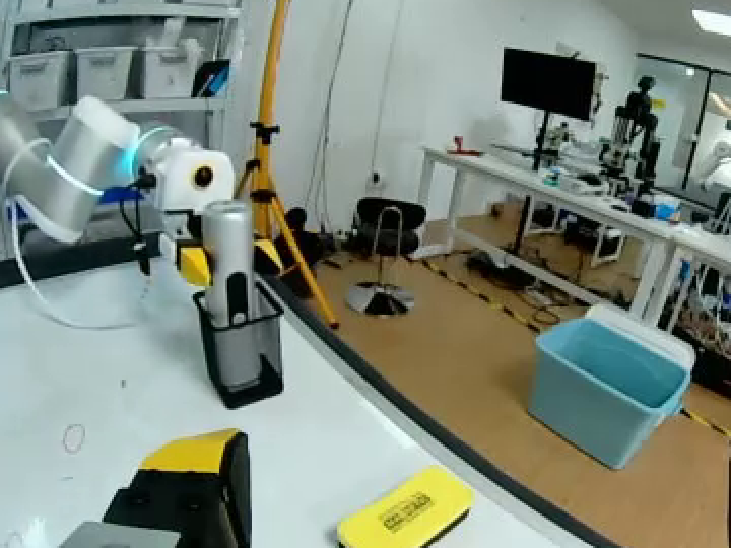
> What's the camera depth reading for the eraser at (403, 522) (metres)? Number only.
0.28
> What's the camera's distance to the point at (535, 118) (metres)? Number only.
3.86
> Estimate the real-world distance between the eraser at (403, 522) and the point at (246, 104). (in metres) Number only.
2.48
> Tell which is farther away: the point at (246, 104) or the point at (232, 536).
point at (246, 104)
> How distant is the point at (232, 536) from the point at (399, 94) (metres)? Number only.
3.14
